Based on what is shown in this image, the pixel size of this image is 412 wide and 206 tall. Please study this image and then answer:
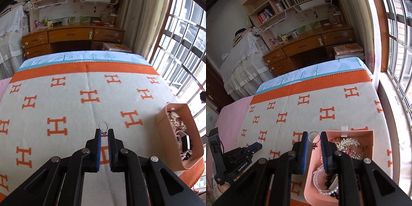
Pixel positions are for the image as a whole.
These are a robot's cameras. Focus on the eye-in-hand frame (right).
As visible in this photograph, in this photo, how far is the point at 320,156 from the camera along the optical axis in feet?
0.704

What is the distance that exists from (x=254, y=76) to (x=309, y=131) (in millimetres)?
1432

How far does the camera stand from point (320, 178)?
17.5 centimetres

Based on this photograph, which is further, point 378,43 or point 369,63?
point 369,63

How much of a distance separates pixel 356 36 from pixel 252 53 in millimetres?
1356

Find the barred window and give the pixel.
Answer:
(409, 79)

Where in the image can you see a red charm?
(313, 137)

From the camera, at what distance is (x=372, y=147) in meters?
0.141

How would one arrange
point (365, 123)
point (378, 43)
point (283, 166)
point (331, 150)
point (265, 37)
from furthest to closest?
point (265, 37)
point (378, 43)
point (365, 123)
point (331, 150)
point (283, 166)

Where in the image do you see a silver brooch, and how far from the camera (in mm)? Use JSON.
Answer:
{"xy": [348, 143], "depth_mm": 195}

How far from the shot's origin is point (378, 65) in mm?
547

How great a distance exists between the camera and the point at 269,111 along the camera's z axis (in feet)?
1.350

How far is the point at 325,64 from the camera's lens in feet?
1.532

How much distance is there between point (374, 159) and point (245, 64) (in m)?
1.720

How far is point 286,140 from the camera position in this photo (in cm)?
28.6

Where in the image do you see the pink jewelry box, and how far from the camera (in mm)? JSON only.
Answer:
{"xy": [371, 143], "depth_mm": 155}

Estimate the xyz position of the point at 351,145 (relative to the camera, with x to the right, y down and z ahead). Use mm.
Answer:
(97, 97, 192)

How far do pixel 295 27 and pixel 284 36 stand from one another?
0.783 feet

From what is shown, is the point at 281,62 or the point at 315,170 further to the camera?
the point at 281,62

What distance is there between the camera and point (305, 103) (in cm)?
35.0

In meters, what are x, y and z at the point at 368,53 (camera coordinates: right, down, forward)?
(0.401, -0.348, 0.510)
